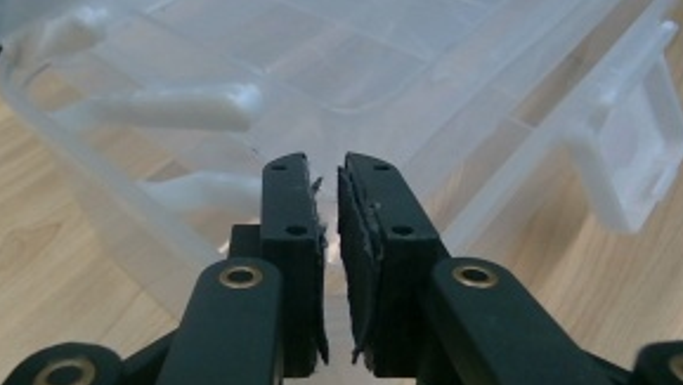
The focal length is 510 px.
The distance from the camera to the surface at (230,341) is 2.5 inches.
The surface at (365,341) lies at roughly 3.5 inches from the camera.
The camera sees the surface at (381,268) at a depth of 3.3 inches.
